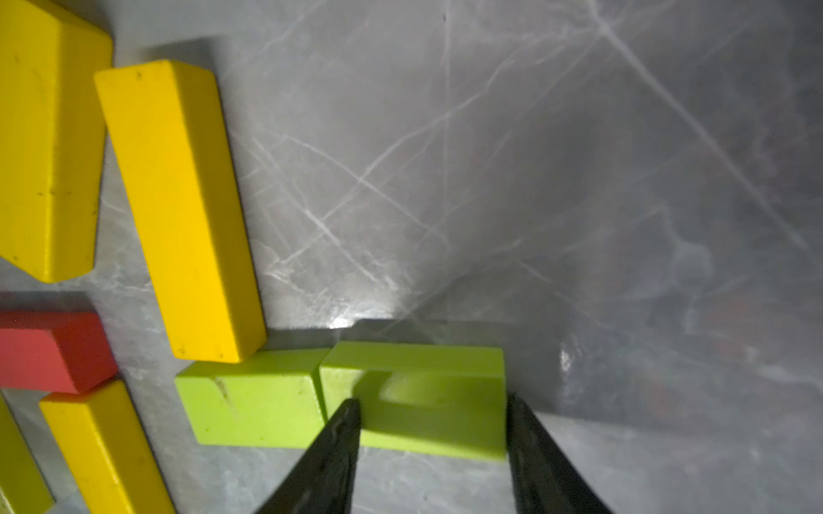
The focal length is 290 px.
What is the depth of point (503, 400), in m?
0.086
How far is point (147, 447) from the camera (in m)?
0.144
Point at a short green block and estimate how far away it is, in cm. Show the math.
Position in the image: (430, 393)
Endpoints: (323, 396), (506, 404)
Size in the image = sqrt((506 - 323)**2 + (404 - 396)**2) = 183 px
Real size ~ 5.9 cm
Depth = focal length * real size / size in the image = 290 * 5.9 / 183 = 9.3 cm
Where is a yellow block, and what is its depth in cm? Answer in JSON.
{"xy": [161, 100], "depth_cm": 8.4}
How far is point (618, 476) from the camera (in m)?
0.102
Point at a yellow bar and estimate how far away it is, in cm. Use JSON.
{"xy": [92, 422], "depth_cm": 12.6}
